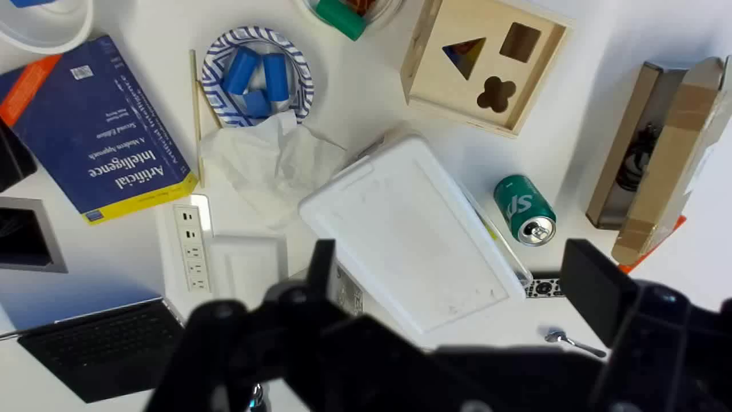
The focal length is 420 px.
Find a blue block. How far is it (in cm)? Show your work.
Location: (245, 63)
Edges: (230, 94), (251, 50)
Size in the image = √((251 − 230)² + (94 − 50)²) = 49 px
True size ≈ 6.7 cm
Distance from the camera = focal length × true size / size in the image = 420 × 6.7 / 49 = 57.4 cm
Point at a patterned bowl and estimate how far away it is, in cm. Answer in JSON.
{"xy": [260, 39], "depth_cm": 54.4}
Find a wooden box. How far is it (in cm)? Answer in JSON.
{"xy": [486, 43], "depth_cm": 44.8}
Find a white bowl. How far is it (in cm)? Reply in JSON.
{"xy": [44, 29], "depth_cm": 55.0}
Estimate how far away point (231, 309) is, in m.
0.11
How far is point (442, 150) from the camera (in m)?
0.66
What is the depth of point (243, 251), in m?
0.76
